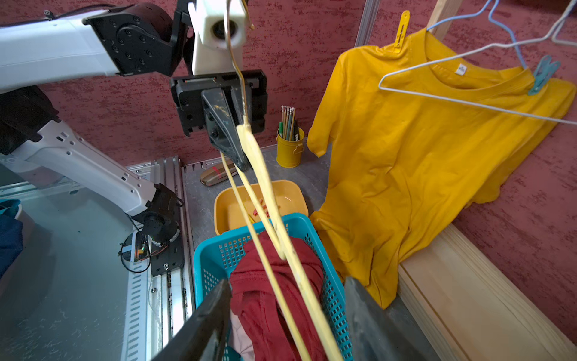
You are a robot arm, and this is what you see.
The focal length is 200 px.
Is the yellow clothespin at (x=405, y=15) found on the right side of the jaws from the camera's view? yes
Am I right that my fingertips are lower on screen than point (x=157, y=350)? no
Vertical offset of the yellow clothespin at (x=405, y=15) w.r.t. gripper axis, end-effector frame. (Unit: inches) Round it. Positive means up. 6
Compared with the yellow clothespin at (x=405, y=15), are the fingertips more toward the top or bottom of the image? bottom
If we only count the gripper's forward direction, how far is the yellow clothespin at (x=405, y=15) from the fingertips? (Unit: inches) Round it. 14
